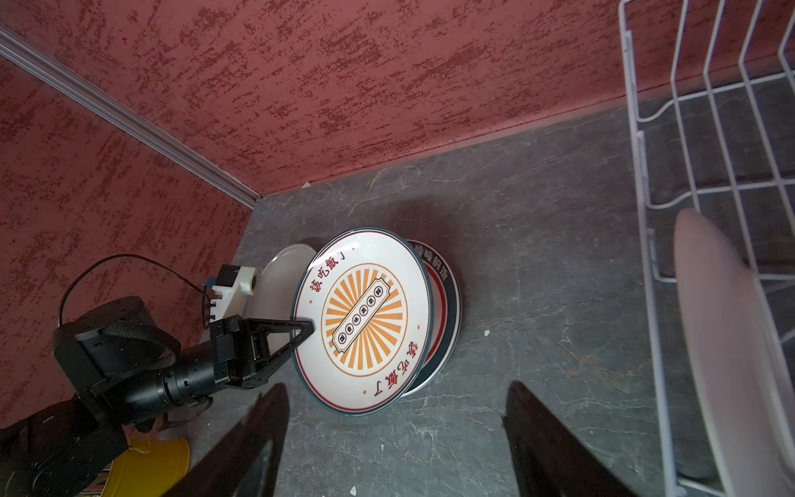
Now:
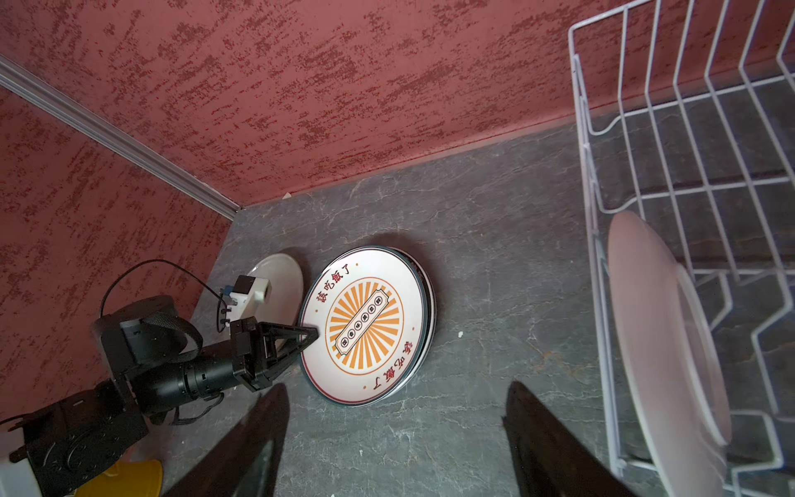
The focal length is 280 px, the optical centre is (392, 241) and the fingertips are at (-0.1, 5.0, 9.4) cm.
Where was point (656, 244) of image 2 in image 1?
[724, 245]
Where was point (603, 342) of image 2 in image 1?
[656, 350]
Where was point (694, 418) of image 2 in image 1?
[772, 445]
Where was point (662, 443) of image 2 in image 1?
[735, 469]
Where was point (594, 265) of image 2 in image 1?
[646, 265]
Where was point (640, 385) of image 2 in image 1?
[712, 402]
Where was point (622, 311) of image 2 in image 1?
[689, 318]
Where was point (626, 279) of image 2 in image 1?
[694, 282]
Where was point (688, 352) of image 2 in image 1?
[771, 374]
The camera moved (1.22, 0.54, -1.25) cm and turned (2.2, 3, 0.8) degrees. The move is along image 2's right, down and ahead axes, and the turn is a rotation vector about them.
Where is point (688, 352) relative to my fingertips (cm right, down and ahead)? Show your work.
Same point in image 1: (771, 374)
Lens distortion: small
Without the rotation = (771, 374) rotated by (-2.2, -3, -0.8) degrees = (740, 373)
Disparity in x = 740 - 688 = 52 px
Pixels from centre = 740 - 392 = 348 px
Depth = (focal length * move right - pixels from centre * move ahead) / disparity = (280 * 1.22 - 348 * (-1.25)) / 52 = (341.6 - (-435)) / 52 = 776.6 / 52 = 14.9 cm
Right of the camera ~ 15.8 cm
Down from the camera ~ 5.5 cm
From the fingertips = (right, down, depth) - fingertips = (15.8, 5.5, 14.9) - (-0.1, 5.0, 9.4) = (15.9, 0.5, 5.5) cm
Is that point where the fingertips would close? no
